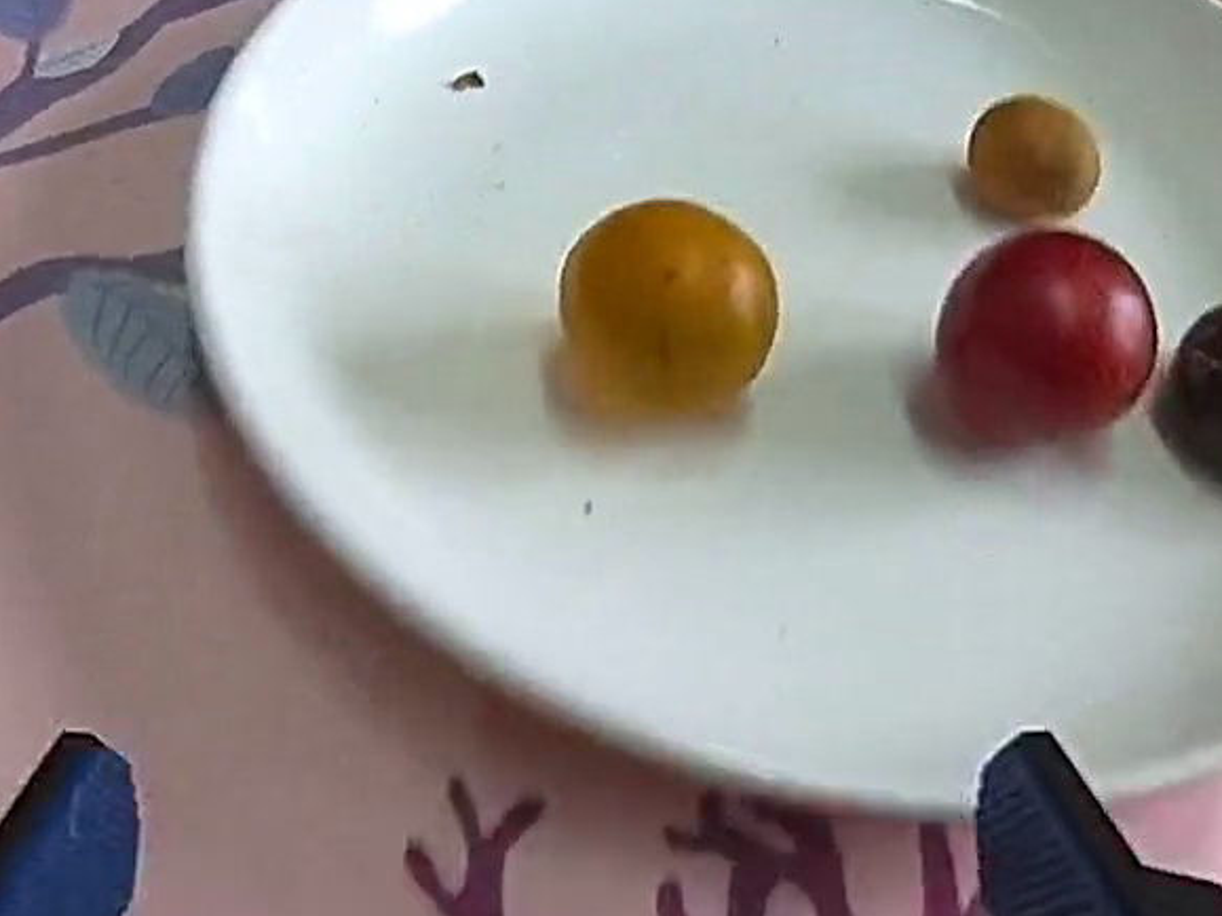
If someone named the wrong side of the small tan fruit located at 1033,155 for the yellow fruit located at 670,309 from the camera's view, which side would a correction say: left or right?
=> left
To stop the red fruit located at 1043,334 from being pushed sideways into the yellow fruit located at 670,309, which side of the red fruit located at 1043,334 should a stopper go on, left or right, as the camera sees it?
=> left
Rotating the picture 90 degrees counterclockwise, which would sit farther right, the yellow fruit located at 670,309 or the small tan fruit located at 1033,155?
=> the yellow fruit
